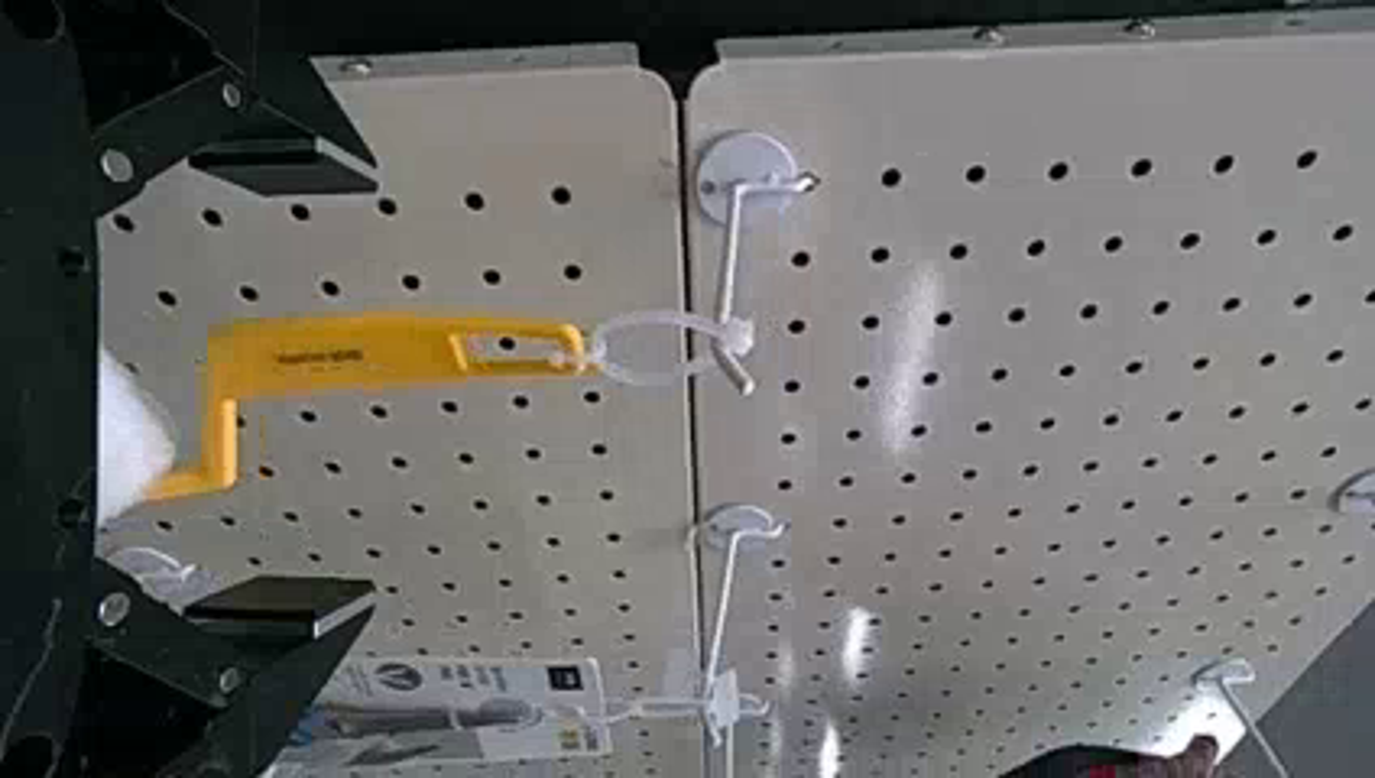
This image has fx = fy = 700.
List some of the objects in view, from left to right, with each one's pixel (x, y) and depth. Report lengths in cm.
- yellow plastic handle brush: [277, 358], 16.9 cm
- white pegboard hook: [728, 526], 33.6 cm
- white pegboard hook: [741, 170], 22.9 cm
- white pegboard hook: [1220, 675], 45.1 cm

